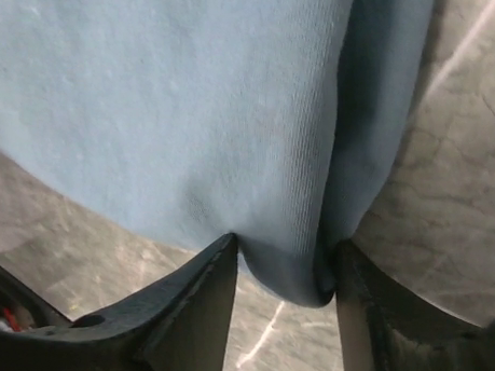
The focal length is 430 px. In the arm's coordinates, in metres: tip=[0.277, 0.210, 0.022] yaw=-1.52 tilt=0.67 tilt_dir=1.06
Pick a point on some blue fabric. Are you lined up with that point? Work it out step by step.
Blue fabric: at (203, 86)
Spot straight below the gripper: (284, 244)
Error right in the picture ≈ -0.025 m
Error up in the picture ≈ 0.053 m
Picture right, in the arm's axes = (cos(yaw), sin(yaw)) = (cos(-1.52), sin(-1.52)) = (0.051, -0.999)
Picture up, in the arm's axes = (-sin(yaw), cos(yaw)) = (0.999, 0.051)
Move = error right × picture right + error up × picture up = -0.025 × (0.051, -0.999) + 0.053 × (0.999, 0.051) = (0.052, 0.028) m
Goal = tip + move = (0.277, 0.210) + (0.052, 0.028) = (0.329, 0.238) m
Length of the move = √(0.052² + 0.028²) = 0.059 m
Lined up (within 0.02 m)? 0.059 ≥ 0.02, so no
